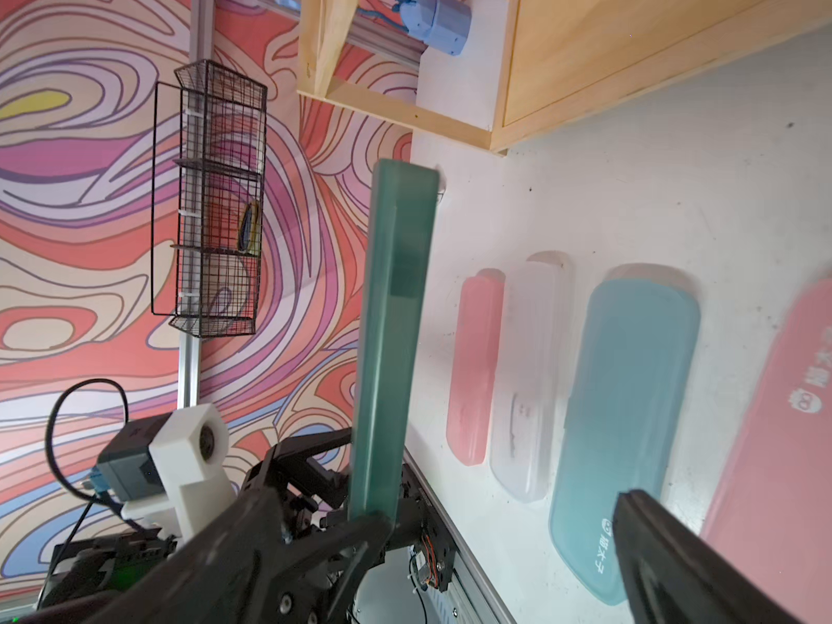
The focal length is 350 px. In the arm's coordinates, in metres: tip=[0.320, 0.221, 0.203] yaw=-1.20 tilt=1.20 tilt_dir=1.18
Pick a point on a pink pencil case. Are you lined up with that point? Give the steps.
Pink pencil case: at (480, 306)
Spot straight below the gripper: (759, 463)
Gap right in the image ≈ -0.253 m
Gap up in the image ≈ 0.132 m
Image right, in the arm's axes = (cos(yaw), sin(yaw)) = (cos(-1.20), sin(-1.20)) = (0.362, -0.932)
Image up, in the arm's axes = (-sin(yaw), cos(yaw)) = (0.932, 0.362)
Move = gap right · image right + gap up · image up = -0.253 · (0.362, -0.932) + 0.132 · (0.932, 0.362) = (0.031, 0.284) m
New position = tip + move = (0.320, 0.221) + (0.031, 0.284) = (0.351, 0.505) m
Length of the move = √(0.031² + 0.284²) = 0.286 m
Lined up (within 0.02 m)? 0.286 ≥ 0.02, so no
